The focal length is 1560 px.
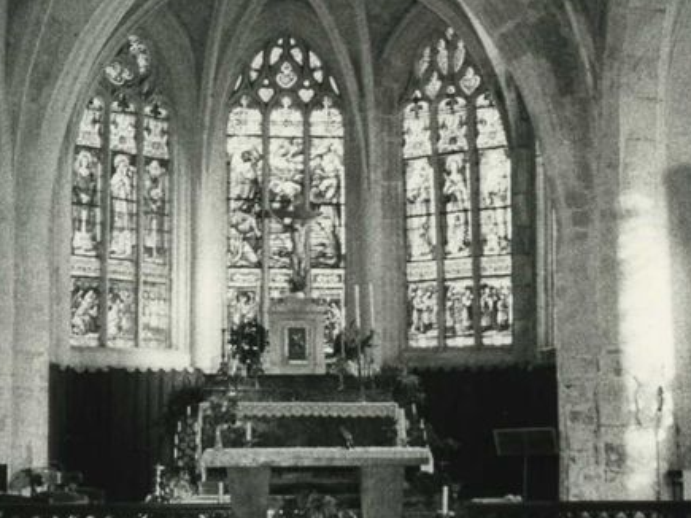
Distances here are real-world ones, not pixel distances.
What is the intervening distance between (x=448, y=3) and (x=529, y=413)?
5733 millimetres

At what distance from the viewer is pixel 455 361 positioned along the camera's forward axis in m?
22.6

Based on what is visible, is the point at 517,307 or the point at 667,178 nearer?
the point at 667,178

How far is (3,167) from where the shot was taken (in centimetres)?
1666

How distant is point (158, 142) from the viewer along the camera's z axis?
23.6 m

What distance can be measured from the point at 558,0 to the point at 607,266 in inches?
117

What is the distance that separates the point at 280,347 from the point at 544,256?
513 cm

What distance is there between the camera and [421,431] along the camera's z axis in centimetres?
1735

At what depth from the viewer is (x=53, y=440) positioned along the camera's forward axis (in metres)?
20.4

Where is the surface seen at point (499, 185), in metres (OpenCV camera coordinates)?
(2.25, -1.08, 22.80)

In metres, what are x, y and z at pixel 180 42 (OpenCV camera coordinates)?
(-2.51, -3.29, 23.50)

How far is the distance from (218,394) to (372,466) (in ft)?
11.8

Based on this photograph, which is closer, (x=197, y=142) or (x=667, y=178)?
(x=667, y=178)

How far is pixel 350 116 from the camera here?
24.1m

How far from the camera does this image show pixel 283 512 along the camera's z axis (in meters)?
14.6

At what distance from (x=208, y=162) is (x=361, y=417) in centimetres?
956

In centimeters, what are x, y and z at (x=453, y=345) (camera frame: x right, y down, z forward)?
(157, 125, 2283)

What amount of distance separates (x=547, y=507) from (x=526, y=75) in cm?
797

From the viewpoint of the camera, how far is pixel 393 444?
14.8m

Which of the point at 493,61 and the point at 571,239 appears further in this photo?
the point at 493,61

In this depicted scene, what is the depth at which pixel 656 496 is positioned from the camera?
53.2ft
